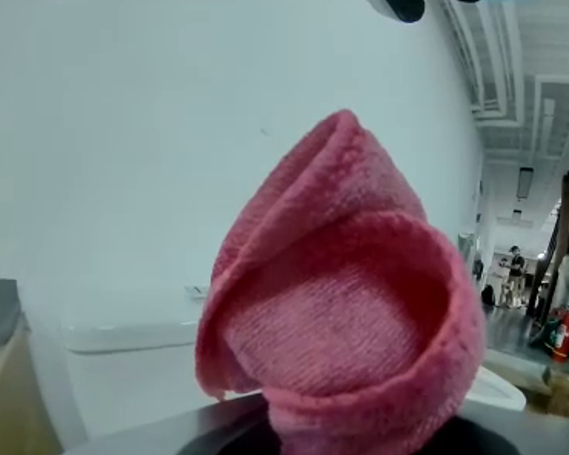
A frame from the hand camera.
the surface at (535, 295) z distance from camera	2.8 m
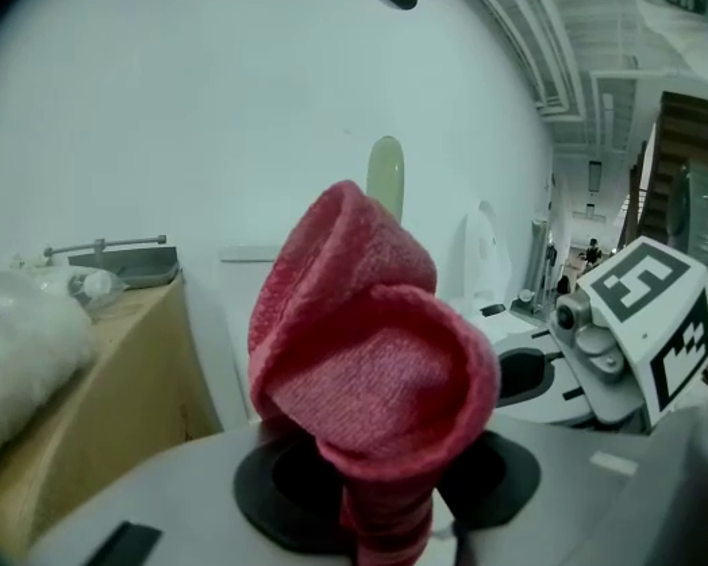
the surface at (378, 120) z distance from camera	0.6 m
